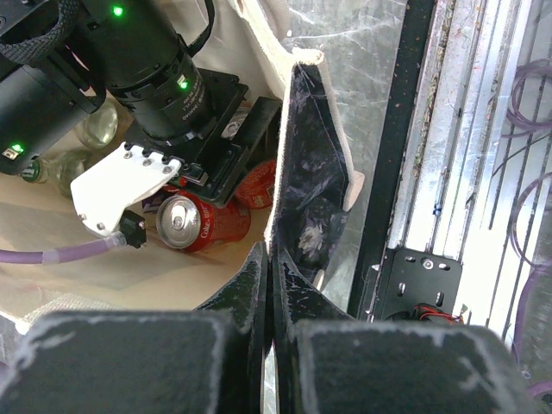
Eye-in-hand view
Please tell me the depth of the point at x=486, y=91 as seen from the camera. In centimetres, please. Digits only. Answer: 35.4
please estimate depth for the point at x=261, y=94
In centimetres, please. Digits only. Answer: 28.2
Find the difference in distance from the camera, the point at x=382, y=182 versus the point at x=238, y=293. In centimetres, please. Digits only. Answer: 30.7
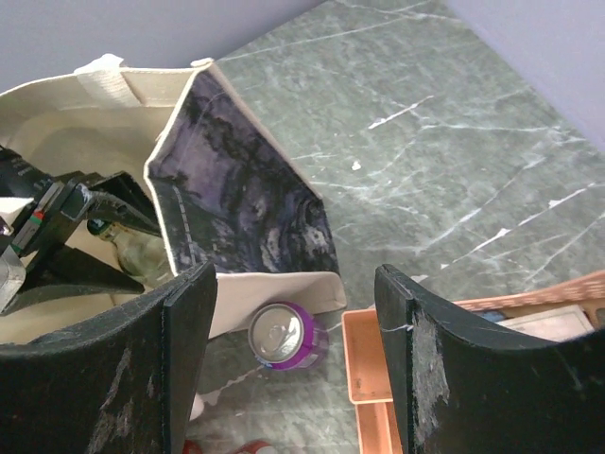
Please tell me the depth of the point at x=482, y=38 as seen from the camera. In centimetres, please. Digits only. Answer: 56.1
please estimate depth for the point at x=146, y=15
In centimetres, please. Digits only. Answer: 57.9
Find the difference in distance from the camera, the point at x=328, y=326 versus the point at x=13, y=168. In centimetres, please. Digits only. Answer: 20.1
